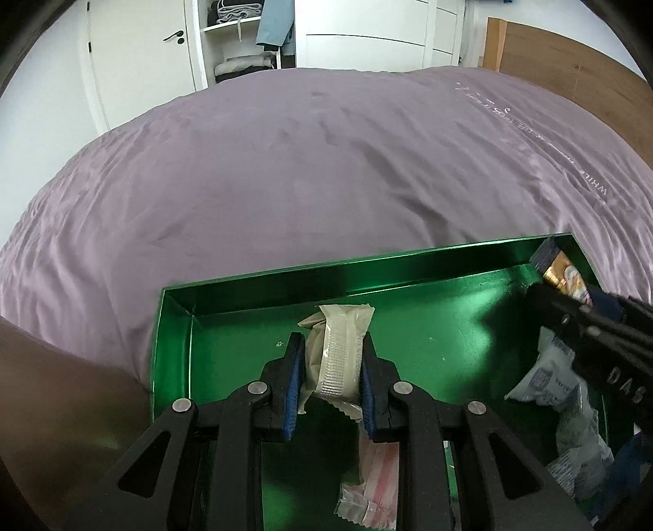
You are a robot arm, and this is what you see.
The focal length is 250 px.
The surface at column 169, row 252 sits 15.1 centimetres from the camera.
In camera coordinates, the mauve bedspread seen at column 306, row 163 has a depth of 20.5 centimetres.
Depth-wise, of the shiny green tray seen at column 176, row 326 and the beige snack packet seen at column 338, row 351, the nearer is the beige snack packet.
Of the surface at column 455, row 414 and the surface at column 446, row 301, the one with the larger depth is the surface at column 446, row 301.
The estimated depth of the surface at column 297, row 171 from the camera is 19.7 centimetres.
